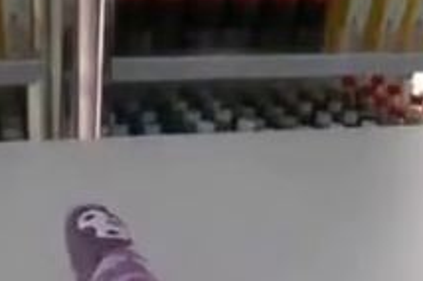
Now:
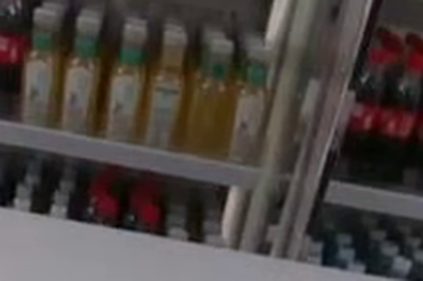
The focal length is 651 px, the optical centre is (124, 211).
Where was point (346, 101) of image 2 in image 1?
out of view
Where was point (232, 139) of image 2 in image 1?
[5, 34]
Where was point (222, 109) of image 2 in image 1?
out of view
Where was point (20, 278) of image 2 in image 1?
out of view
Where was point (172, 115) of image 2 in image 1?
out of view
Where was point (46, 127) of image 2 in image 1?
out of view
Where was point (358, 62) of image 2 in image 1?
out of view
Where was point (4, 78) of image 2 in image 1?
out of view
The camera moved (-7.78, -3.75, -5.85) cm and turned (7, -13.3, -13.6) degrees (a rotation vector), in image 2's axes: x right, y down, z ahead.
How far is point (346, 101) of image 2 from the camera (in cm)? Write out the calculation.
Same point in image 1: out of view, so can't triangulate
Depth ~ 98.6 cm
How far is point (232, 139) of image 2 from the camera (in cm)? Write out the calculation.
Same point in image 1: (5, 34)
Lens distortion: small
With the camera's turn undone = (5, 34) rotated by (-7, 13.3, 13.6) degrees = (191, 113)
Disparity in x = 191 - 232 = -41 px
Pixels from centre = 191 - 124 = 67 px
Depth = (focal length * move right - pixels from centre * move ahead) / disparity = (651 * (-7.78) - 67 * (-5.85)) / (-41) = (-5064.78 - (-391.95)) / (-41) = -4672.83 / (-41) = 114.0 cm
